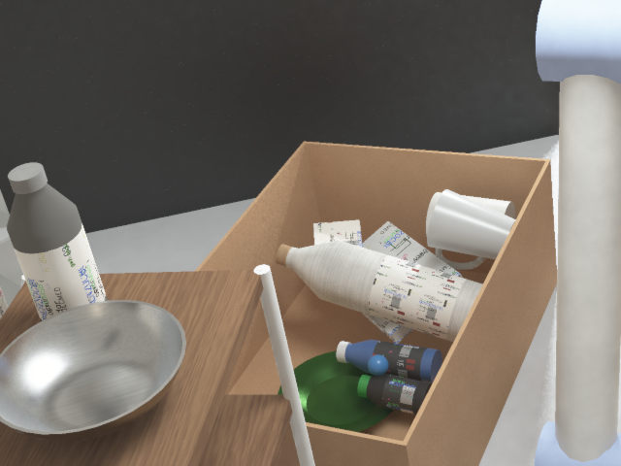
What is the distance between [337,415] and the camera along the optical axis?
1556mm

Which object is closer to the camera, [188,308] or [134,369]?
[134,369]

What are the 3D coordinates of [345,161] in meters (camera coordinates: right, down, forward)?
(0.056, -0.113, 1.771)

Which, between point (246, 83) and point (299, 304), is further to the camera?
point (246, 83)

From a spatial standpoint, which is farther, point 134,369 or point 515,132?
point 515,132

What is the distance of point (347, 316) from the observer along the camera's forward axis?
174.6 centimetres

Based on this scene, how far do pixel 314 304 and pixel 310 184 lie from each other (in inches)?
7.65

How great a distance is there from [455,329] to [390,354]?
10.6cm

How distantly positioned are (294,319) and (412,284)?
0.304 m

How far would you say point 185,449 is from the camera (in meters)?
0.851

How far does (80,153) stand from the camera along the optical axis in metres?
2.014

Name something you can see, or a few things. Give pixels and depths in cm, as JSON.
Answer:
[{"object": "cup", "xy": [468, 226], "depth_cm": 152.6}, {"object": "bottle", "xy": [383, 286], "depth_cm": 152.4}]

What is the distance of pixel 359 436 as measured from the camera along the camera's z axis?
3.960 feet

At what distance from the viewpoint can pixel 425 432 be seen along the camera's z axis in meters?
1.236

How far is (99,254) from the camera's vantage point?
2.031 meters

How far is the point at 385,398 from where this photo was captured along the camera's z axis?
1499mm

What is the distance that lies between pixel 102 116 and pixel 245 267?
0.502 m

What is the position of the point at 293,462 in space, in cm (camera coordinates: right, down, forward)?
(-1.9, 26.3, 128.1)
